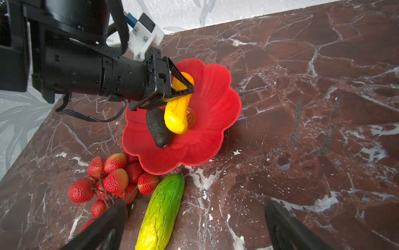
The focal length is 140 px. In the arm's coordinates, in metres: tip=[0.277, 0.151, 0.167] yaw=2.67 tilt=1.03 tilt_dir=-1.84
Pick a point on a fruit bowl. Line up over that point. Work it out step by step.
Fruit bowl: pixel (216, 98)
Where the gripper would land: (225, 210)
Offset right in the image ~ 0.007 m, after correcting for the viewing angle (in raw pixels, the point is left of the landing spot)
Offset up in the image ~ 0.202 m
Image right, in the arm's axes = (cos(yaw), sin(yaw)) = (cos(2.67), sin(2.67)) = (-0.891, 0.454)
Image up, in the arm's axes = (-sin(yaw), cos(yaw)) = (-0.454, -0.891)
Move = offset right * image right + offset up * image up = 0.007 * (-0.891, 0.454) + 0.202 * (-0.454, -0.891) = (-0.098, -0.177) m
Goal = tip + move = (0.277, 0.151) + (-0.098, -0.177) = (0.179, -0.026) m
Length of the move = sqrt((-0.098)**2 + (-0.177)**2) = 0.202 m
Lined up already (within 0.02 m)? 0.202 >= 0.02, so no
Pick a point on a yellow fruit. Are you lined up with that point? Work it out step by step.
Yellow fruit: pixel (176, 116)
Where the gripper would land: (225, 210)
Offset right in the image ~ -0.063 m
Offset up in the image ~ 0.142 m
Image right, in the arm's axes = (cos(yaw), sin(yaw)) = (cos(2.67), sin(2.67)) = (-0.891, 0.454)
Image up, in the arm's axes = (-sin(yaw), cos(yaw)) = (-0.454, -0.891)
Move = offset right * image right + offset up * image up = -0.063 * (-0.891, 0.454) + 0.142 * (-0.454, -0.891) = (-0.008, -0.155) m
Goal = tip + move = (0.277, 0.151) + (-0.008, -0.155) = (0.269, -0.004) m
Length of the move = sqrt((-0.008)**2 + (-0.155)**2) = 0.155 m
Lined up (within 0.02 m)? 0.155 >= 0.02, so no
